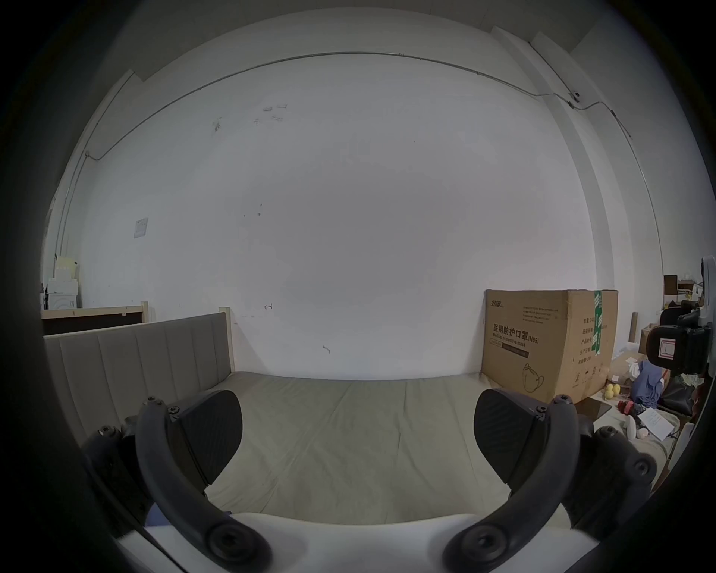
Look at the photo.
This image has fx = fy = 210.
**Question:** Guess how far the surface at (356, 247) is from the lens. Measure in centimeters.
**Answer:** 111.8

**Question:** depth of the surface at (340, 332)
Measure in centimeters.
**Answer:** 110.9

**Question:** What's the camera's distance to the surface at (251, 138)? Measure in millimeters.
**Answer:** 1132

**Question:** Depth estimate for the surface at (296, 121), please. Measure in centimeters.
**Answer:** 113.4

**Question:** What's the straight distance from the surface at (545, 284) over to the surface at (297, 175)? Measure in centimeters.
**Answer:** 180.4

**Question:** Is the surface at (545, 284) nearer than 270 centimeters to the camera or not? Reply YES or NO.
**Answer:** YES

